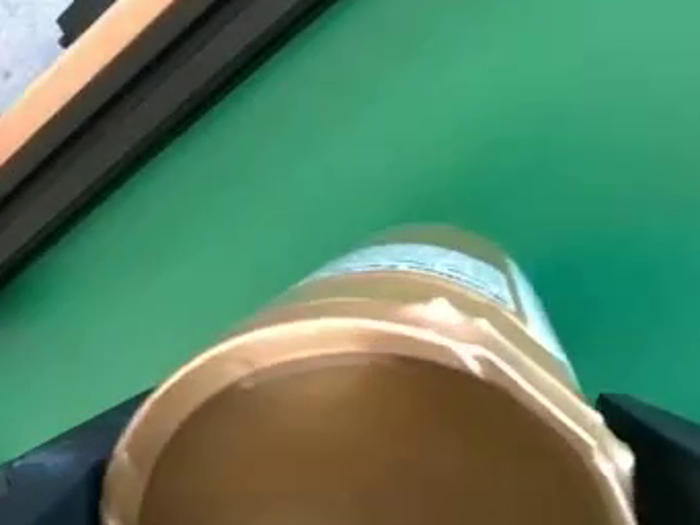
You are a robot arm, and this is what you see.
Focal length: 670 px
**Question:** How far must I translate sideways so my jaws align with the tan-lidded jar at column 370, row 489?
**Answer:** left 0.5 cm

